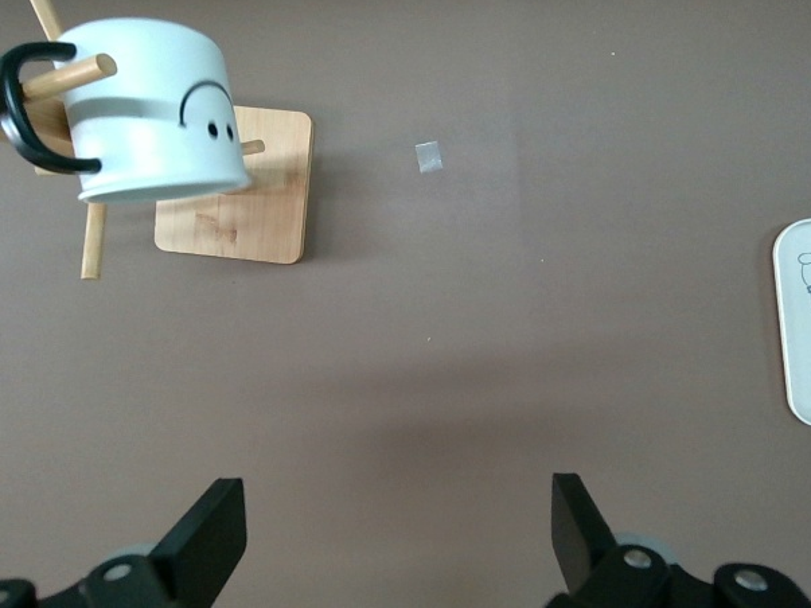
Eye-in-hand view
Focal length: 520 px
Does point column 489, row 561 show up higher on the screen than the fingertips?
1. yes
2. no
2
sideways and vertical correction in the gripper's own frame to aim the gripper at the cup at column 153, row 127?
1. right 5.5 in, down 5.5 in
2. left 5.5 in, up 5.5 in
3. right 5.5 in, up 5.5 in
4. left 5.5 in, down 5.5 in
2
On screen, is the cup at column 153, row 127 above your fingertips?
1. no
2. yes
2
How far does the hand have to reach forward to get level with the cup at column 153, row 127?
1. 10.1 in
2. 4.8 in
2
